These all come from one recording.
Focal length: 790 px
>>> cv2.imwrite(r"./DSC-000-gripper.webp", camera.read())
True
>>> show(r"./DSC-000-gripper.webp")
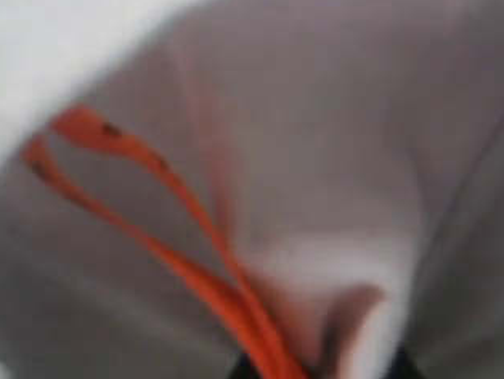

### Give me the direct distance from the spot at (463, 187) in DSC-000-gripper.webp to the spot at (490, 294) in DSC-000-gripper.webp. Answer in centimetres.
1.8 cm

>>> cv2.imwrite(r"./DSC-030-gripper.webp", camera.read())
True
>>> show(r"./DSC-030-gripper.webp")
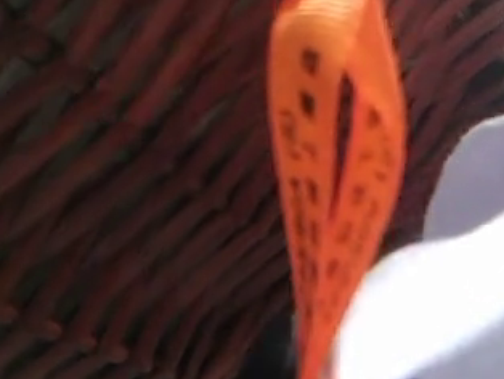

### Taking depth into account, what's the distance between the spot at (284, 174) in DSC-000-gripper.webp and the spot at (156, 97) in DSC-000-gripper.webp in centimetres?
2.1 cm

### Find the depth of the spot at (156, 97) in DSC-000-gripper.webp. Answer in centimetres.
11.3 cm

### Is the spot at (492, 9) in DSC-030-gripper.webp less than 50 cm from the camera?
Yes

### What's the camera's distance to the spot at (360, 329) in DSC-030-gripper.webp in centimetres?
10.0 cm

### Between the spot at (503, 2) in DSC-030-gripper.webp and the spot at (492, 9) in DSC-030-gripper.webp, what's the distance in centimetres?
0.4 cm

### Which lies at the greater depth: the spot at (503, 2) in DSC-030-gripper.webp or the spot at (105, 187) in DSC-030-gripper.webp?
The spot at (503, 2) in DSC-030-gripper.webp

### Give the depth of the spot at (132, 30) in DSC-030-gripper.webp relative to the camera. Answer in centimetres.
15.0 cm

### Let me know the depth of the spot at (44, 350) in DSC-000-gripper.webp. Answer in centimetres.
12.4 cm

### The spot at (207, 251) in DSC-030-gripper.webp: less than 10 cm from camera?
No

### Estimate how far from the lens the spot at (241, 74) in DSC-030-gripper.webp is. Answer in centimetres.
17.6 cm

